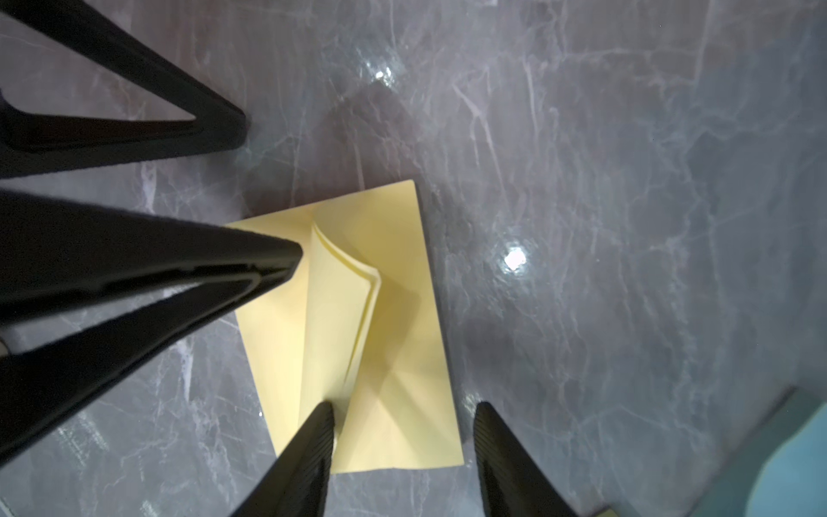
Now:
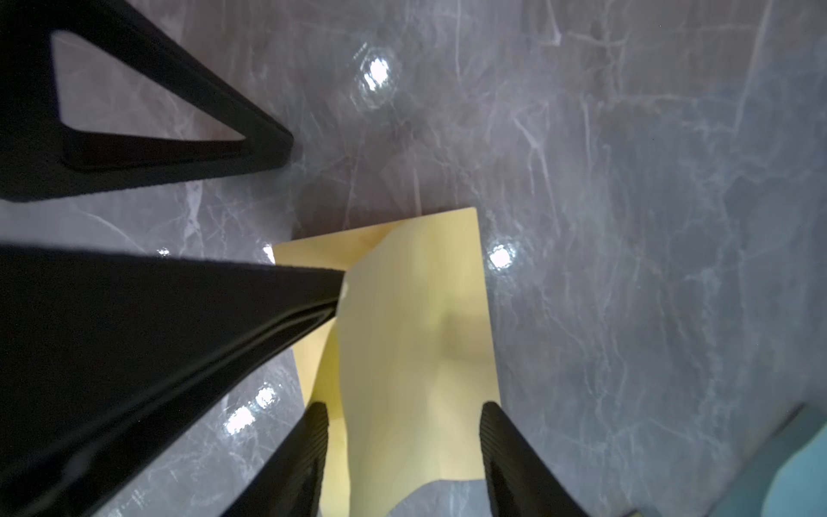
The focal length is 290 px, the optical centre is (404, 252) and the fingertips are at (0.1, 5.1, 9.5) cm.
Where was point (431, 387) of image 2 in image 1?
[378, 372]
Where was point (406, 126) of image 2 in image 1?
[345, 102]
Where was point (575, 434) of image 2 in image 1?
[538, 422]
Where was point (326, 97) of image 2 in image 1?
[267, 77]
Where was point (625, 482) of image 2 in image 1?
[595, 475]
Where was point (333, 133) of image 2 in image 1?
[275, 113]
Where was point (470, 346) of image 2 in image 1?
[417, 327]
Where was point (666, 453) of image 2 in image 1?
[639, 444]
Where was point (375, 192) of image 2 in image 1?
[318, 172]
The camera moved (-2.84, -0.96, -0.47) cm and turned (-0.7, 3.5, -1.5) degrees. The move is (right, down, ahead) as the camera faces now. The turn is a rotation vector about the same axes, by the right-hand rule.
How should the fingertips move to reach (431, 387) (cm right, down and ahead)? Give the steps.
In image 1: (378, 372)
Lens distortion: small
Corrected for the turn = (378, 372) rotated by (0.7, -3.5, 1.5) degrees = (357, 368)
Shift in x = 357 − 431 = -74 px
Pixels from centre = 357 − 404 = -47 px
Depth = (focal length × move right − pixels from centre × move ahead) ÷ shift = (290 × (-2.84) − (-47) × (-0.47)) ÷ (-74) = (-823.6 − 22.09) ÷ (-74) = -845.69 ÷ (-74) = 11.4 cm
Right of the camera ≈ 1.1 cm
Down from the camera ≈ 5.0 cm
From the fingertips = (right, down, depth) − fingertips = (1.1, 5.0, 11.4) − (0.1, 5.1, 9.5) = (1.0, -0.1, 1.9) cm
Would the fingertips close on that exact spot? no
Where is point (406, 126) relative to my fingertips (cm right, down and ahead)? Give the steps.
In image 1: (345, 102)
Lens distortion: small
Corrected for the turn = (345, 102) rotated by (0.7, -3.5, 1.5) degrees = (330, 94)
Shift in x = 330 − 406 = -76 px
Pixels from centre = 330 − 404 = -74 px
Depth = (focal length × move right − pixels from centre × move ahead) ÷ shift = (290 × (-2.84) − (-74) × (-0.47)) ÷ (-76) = (-823.6 − 34.78) ÷ (-76) = -858.38 ÷ (-76) = 11.3 cm
Right of the camera ≈ 0.1 cm
Down from the camera ≈ -4.6 cm
From the fingertips = (right, down, depth) − fingertips = (0.1, -4.6, 11.3) − (0.1, 5.1, 9.5) = (0.0, -9.7, 1.8) cm
Would the fingertips close on that exact spot? no
